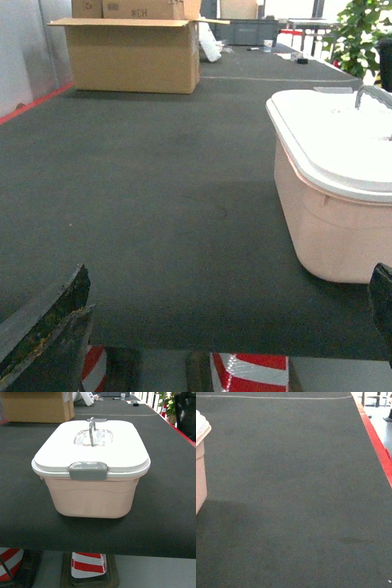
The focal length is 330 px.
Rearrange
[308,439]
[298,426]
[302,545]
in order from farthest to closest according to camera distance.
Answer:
[298,426] > [308,439] > [302,545]

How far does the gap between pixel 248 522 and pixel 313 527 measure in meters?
0.111

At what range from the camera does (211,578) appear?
1.388ft

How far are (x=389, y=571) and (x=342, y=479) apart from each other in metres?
0.320

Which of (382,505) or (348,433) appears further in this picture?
(348,433)

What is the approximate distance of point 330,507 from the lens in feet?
1.979

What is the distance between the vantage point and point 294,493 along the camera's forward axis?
0.664 m

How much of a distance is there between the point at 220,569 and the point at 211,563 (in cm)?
1.8

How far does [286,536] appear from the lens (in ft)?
1.686

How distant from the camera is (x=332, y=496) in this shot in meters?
0.648

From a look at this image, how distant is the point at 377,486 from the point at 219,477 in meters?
0.345

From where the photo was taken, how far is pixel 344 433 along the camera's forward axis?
3.420ft

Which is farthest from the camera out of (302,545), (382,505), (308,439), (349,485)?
(308,439)

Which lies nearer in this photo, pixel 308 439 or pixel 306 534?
pixel 306 534

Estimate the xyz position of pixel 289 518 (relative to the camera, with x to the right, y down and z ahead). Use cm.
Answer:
(-0.7, 5.1, 56.7)

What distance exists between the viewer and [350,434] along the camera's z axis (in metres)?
1.025

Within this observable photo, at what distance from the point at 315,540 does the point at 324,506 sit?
119mm

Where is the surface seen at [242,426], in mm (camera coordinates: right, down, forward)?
(-171, -208, 1112)

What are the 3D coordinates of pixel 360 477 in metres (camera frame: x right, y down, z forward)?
(0.147, -0.026, 0.735)

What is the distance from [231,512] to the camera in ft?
1.917

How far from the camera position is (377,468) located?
786 millimetres

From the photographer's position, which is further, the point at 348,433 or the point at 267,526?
the point at 348,433

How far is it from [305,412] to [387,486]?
2.260ft
